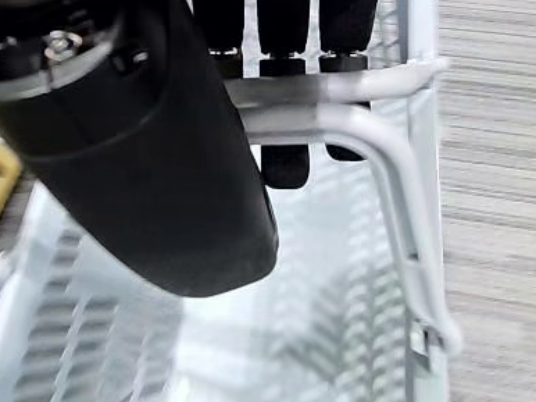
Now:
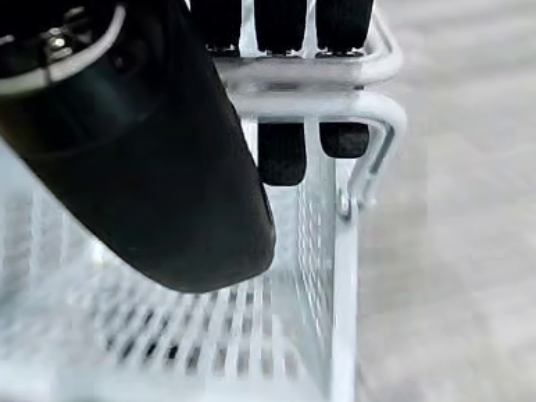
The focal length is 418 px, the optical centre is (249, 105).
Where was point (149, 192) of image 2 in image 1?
on the gripper
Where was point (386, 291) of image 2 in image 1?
out of view
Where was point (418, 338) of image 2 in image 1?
out of view
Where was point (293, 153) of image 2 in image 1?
on the gripper
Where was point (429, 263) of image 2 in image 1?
out of view
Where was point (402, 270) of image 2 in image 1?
out of view
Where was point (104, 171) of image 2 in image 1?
on the gripper
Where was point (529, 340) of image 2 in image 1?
out of view
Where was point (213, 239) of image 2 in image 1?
on the gripper
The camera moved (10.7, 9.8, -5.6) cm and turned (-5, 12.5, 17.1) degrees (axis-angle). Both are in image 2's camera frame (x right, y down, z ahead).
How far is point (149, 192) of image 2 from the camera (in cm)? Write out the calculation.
Match in image 1: it moves with the camera, so can't triangulate
Estimated depth ≈ 6.8 cm
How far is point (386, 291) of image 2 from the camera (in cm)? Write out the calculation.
Match in image 1: out of view, so can't triangulate
Estimated depth ≈ 58.1 cm
